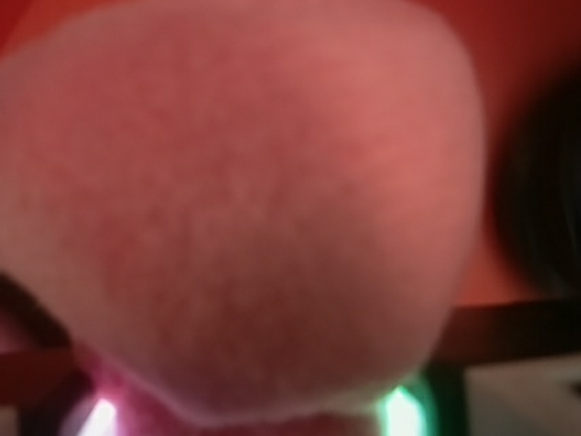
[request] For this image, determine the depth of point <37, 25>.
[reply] roughly 126 mm
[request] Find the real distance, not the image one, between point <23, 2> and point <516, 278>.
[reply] roughly 172 mm
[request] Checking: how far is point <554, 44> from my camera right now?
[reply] roughly 133 mm
